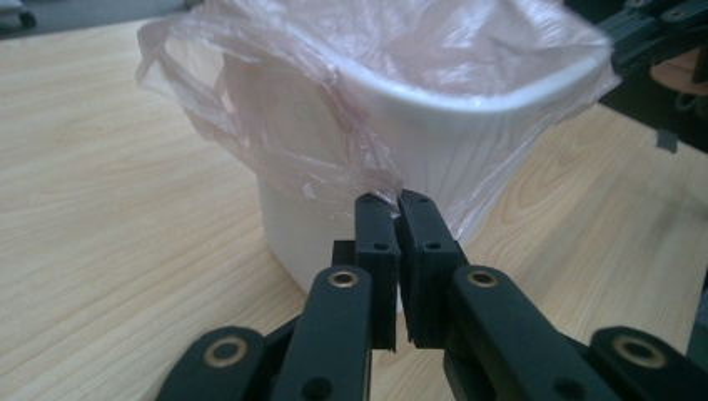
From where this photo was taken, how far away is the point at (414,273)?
I'd estimate 79 millimeters.
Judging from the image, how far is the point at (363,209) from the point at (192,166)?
roughly 224 millimeters
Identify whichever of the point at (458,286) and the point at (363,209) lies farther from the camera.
The point at (363,209) is deeper.
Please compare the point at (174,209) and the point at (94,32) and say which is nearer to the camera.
I'd say the point at (174,209).
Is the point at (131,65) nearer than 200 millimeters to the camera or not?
No
